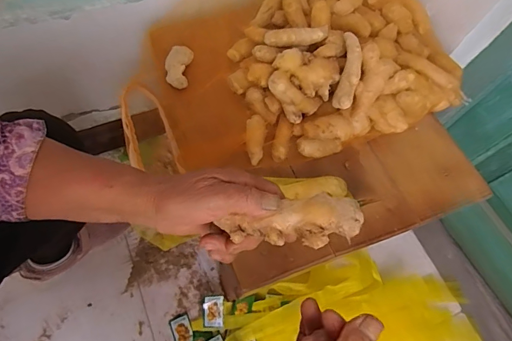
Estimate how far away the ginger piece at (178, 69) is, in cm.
55.5
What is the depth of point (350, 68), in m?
0.478
